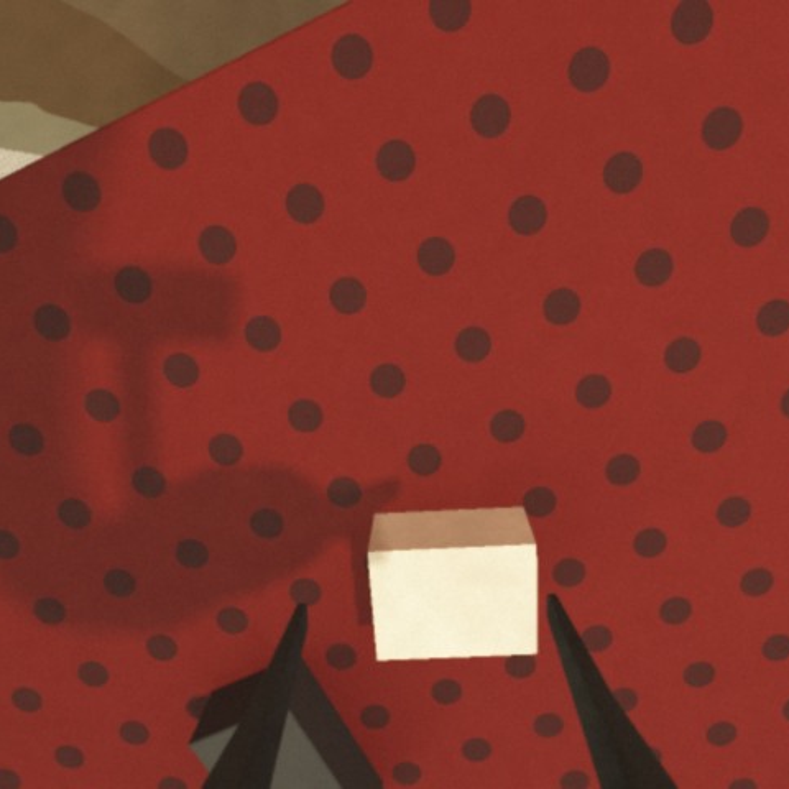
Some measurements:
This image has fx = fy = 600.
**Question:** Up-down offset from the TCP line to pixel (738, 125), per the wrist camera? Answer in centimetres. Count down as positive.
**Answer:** -14.2

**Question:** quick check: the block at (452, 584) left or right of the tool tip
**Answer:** right

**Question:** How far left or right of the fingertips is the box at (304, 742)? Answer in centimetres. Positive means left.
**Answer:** 5.8

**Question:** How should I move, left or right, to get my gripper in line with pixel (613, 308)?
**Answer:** right

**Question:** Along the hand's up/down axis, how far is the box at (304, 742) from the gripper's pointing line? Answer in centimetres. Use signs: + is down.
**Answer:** 14.5

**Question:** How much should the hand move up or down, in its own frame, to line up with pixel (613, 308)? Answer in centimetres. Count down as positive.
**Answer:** -6.5

